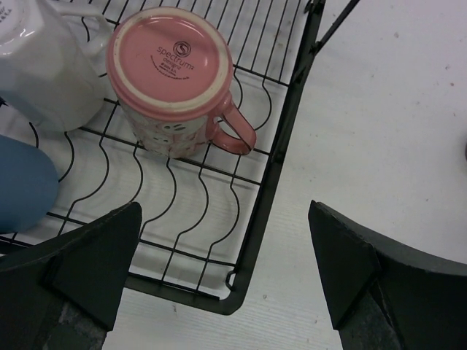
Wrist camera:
Prompt: Scanning the photo from left to right, which object comes up first: the pink mug or the white cup @ column 43, row 65?
[A] the pink mug
[B] the white cup
Response: B

Prompt: Swiping the blue cup @ column 22, row 182 away from the gripper: right or left, from the camera's view?
[A] left
[B] right
Response: A

Prompt: Are both of these false from the camera's view: 'the blue cup @ column 22, row 182 is right of the gripper' and 'the gripper is left of the blue cup @ column 22, row 182'?
[A] no
[B] yes
Response: B

Prompt: Using screen coordinates where y increases downward, is the dy needed to move a cursor from the blue cup @ column 22, row 182 to the pink mug negative or positive?
[A] negative
[B] positive
Response: A

Prompt: A mislabeled point sits on the white cup @ column 43, row 65 although it was supposed to mark the pink mug. Is the mistake an offset to the right or left?
[A] right
[B] left
Response: B

